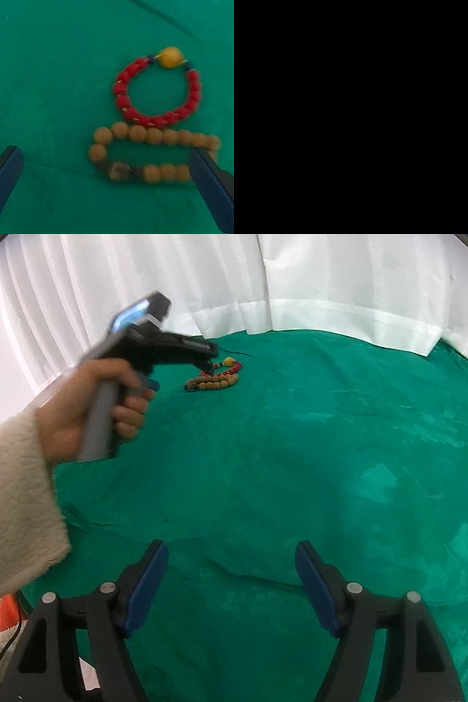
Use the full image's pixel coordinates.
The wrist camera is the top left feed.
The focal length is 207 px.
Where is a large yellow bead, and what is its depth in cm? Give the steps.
Location: (170, 58)
Edges: (165, 47), (175, 67)
Size in the image = sqrt((175 - 165)**2 + (67 - 47)**2) = 22 px
Physical size ~ 1.8 cm
Depth = focal length * physical size / size in the image = 207 * 1.8 / 22 = 16.9 cm
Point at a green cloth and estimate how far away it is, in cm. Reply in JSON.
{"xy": [6, 70], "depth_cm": 15.1}
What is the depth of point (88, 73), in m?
0.16
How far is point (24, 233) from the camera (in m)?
0.10
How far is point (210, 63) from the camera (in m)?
0.18
